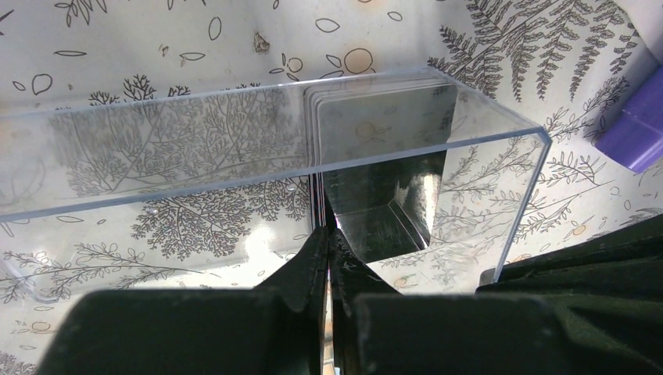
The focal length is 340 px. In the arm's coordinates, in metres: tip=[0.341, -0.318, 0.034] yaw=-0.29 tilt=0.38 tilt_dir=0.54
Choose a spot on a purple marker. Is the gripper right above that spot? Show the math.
Purple marker: at (632, 142)
Spot straight below the gripper: (321, 215)
Offset right in the picture ≈ 0.151 m
Offset up in the picture ≈ 0.027 m
Picture right, in the arm's axes = (cos(yaw), sin(yaw)) = (cos(-0.29), sin(-0.29)) = (0.958, -0.286)
Picture up, in the arm's axes = (-sin(yaw), cos(yaw)) = (0.286, 0.958)
Move = offset right · picture right + offset up · picture up = 0.151 · (0.958, -0.286) + 0.027 · (0.286, 0.958) = (0.152, -0.017) m
Goal = tip + move = (0.341, -0.318) + (0.152, -0.017) = (0.493, -0.335) m
Distance to move = √(0.152² + (-0.017)²) = 0.153 m
Lined up (within 0.02 m)? 0.153 ≥ 0.02, so no
